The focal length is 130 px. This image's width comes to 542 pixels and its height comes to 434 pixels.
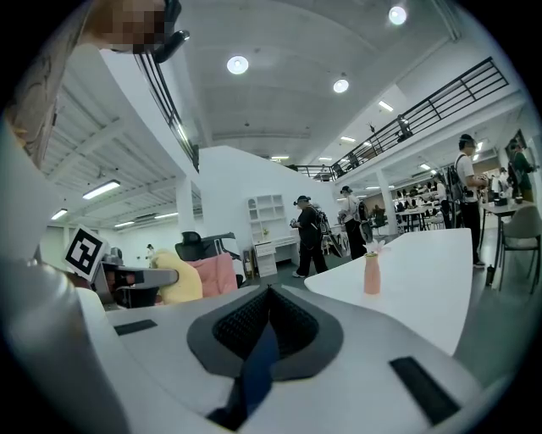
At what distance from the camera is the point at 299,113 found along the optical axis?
4743 millimetres

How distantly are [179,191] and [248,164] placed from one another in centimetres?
190.1

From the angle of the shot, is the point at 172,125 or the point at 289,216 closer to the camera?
the point at 172,125

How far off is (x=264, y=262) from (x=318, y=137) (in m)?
6.78

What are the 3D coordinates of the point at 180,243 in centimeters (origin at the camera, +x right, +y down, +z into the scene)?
(-104.4, 28.2, 129.3)

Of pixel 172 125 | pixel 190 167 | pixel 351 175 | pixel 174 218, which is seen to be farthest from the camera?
pixel 351 175

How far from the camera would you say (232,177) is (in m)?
3.16

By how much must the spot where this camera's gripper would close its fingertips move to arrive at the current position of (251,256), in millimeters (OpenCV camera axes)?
(-397, 741, 2561)

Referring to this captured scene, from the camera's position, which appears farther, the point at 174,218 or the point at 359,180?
the point at 359,180

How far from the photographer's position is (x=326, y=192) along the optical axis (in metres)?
4.07

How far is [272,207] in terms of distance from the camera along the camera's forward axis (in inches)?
126.38

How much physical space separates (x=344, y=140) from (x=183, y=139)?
7271 millimetres

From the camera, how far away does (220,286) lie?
0.97m

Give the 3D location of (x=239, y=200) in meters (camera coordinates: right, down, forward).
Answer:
(-0.782, -0.470, 3.097)

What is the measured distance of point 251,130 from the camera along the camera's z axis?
17.681 ft

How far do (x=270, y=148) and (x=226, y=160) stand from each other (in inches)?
179.42

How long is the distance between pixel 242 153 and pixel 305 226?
2.77 metres

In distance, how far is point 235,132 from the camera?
5321 mm

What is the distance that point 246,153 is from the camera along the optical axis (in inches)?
132.87

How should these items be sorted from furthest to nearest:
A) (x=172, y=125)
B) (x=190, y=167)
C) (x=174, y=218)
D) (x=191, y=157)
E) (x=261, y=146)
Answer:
(x=261, y=146)
(x=174, y=218)
(x=191, y=157)
(x=190, y=167)
(x=172, y=125)

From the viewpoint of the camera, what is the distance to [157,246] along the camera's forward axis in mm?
3834

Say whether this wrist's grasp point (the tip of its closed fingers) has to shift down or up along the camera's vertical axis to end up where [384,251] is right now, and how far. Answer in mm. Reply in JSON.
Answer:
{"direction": "down", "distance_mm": 152}

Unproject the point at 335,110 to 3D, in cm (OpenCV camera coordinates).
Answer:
(285.5, -478.1, 424.4)

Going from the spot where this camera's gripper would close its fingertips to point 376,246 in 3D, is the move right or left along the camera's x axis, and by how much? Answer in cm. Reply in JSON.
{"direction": "right", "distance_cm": 33.9}

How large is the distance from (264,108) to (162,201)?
528.3 cm

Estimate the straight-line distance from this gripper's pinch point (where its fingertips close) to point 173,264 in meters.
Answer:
0.20

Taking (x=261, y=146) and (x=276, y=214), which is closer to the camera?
(x=276, y=214)
